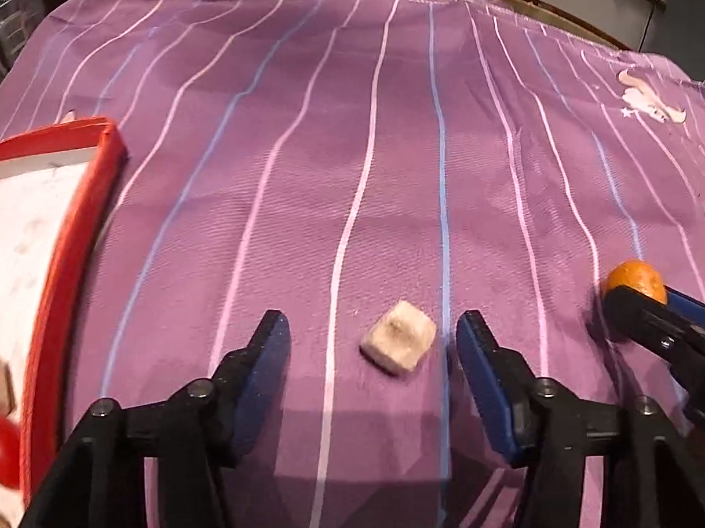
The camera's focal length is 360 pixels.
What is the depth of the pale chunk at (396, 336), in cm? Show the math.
True span: about 2.0 cm
Endpoints: (377, 321), (424, 357)
Apparent span = sqrt((424 - 377)^2 + (357 - 321)^2) = 59 px
Distance from the camera = focal length * true span / apparent span = 360 * 2.0 / 59 = 12.2 cm
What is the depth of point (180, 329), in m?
0.12
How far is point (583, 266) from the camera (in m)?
0.16
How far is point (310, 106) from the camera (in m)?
0.21
